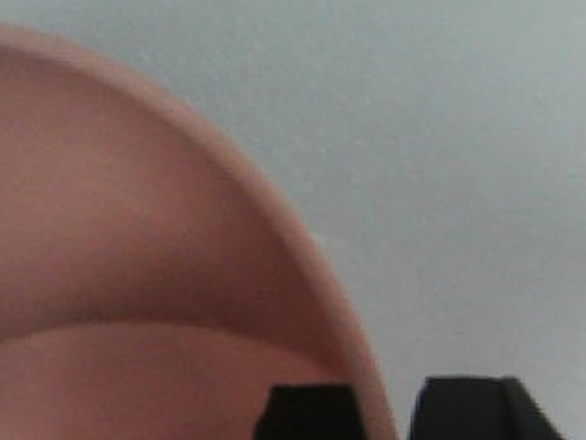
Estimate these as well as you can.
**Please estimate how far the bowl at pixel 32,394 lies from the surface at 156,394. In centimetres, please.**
2.2 cm.

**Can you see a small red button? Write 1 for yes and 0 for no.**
0

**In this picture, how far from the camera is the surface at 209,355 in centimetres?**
16.0 cm.

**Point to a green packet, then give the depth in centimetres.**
Not found.

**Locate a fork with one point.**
Can't see any fork.

